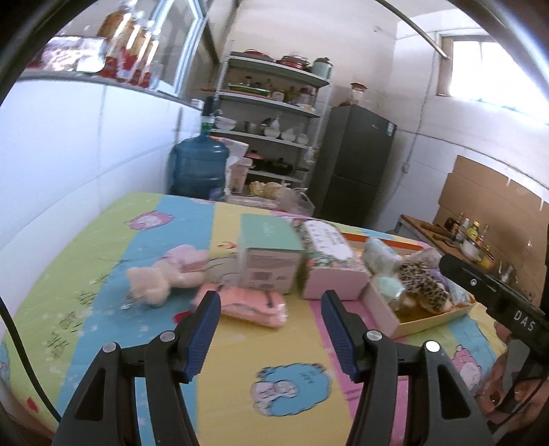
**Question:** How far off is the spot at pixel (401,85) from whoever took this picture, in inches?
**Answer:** 63.0

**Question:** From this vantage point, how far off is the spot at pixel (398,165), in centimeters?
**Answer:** 182.9

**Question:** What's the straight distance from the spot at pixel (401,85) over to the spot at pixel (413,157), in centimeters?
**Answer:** 99.6

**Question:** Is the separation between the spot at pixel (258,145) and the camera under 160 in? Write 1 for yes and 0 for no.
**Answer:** 1

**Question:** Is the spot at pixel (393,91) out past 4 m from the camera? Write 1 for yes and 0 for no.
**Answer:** 0

